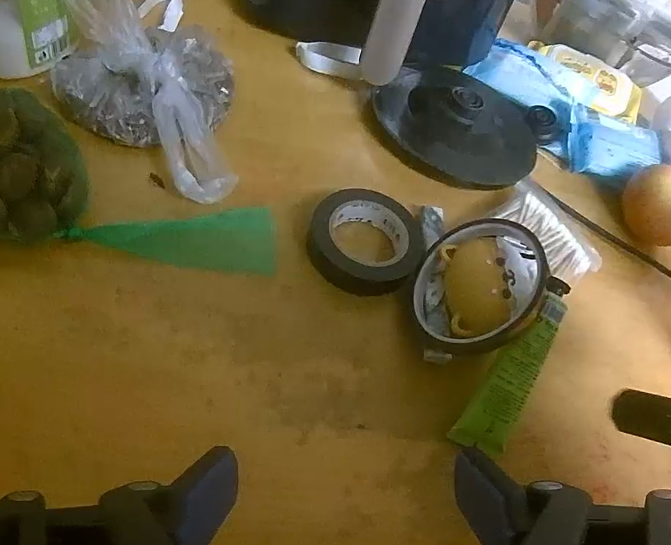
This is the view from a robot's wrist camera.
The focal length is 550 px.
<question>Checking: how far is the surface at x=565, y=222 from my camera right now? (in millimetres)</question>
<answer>Its depth is about 365 millimetres.</answer>
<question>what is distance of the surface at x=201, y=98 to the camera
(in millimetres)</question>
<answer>The surface at x=201, y=98 sits about 346 millimetres away.</answer>
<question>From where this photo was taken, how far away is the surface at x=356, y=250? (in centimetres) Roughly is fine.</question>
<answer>Approximately 32 centimetres.</answer>
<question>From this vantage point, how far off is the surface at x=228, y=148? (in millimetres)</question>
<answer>Looks like 343 millimetres.</answer>
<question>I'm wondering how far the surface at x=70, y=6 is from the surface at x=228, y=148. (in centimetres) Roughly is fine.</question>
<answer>16 centimetres</answer>
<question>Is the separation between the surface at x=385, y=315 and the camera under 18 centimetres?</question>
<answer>no</answer>
